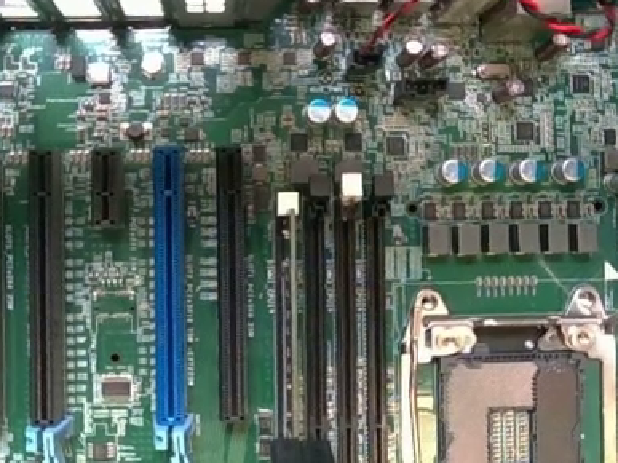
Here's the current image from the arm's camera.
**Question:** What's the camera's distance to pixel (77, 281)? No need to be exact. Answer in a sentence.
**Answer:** I'd estimate 0.21 meters.

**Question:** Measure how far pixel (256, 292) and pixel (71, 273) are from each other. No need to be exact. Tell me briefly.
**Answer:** approx 0.06 meters

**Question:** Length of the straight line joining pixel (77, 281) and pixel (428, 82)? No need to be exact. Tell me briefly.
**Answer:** Roughly 0.14 meters.

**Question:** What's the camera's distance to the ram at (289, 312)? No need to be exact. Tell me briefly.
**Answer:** About 0.21 meters.

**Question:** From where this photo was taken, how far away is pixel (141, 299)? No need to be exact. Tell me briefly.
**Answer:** Depth: 0.21 meters.

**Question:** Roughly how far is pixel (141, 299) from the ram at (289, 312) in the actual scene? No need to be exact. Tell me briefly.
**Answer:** Around 0.05 meters.

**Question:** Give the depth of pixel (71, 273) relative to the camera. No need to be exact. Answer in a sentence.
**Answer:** Its depth is about 0.21 meters.

